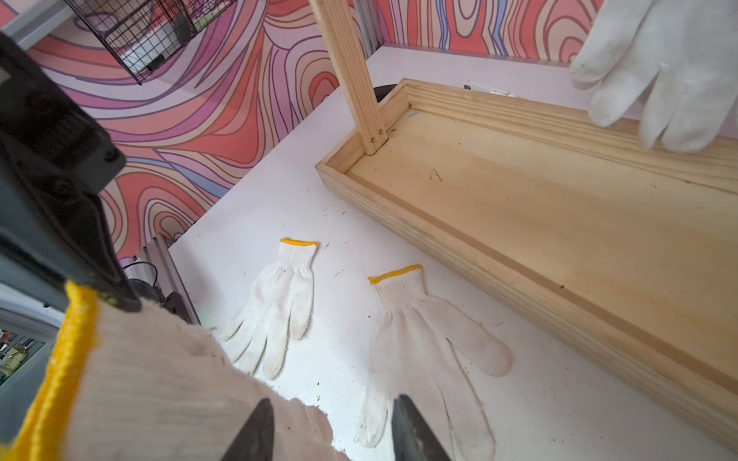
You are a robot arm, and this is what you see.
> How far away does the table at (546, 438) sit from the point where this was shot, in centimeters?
That's 28.2 centimeters.
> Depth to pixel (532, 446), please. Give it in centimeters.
Approximately 28.0 centimeters.
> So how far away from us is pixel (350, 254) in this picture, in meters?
0.457 meters or so.
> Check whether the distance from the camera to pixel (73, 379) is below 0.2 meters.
yep
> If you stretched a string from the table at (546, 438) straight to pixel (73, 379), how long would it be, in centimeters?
Approximately 34.8 centimeters.
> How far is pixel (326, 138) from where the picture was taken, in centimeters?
Roughly 65.2 centimeters.
